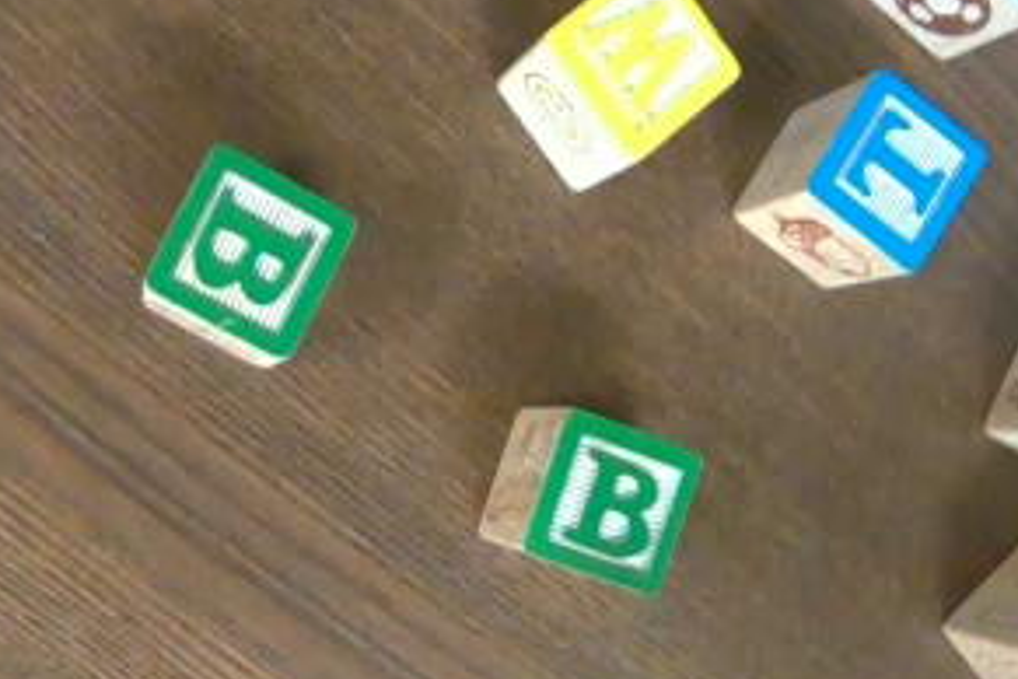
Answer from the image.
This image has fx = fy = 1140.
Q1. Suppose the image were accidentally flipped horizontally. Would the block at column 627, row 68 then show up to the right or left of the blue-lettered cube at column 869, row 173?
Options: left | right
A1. right

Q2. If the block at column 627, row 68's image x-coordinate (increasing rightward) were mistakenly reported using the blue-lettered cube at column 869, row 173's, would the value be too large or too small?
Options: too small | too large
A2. too large

